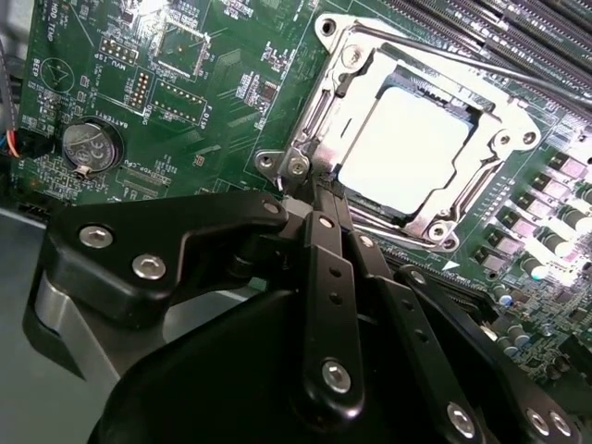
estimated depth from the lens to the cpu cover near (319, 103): 14 cm.
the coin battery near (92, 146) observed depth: 14 cm.
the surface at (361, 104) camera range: 14 cm.
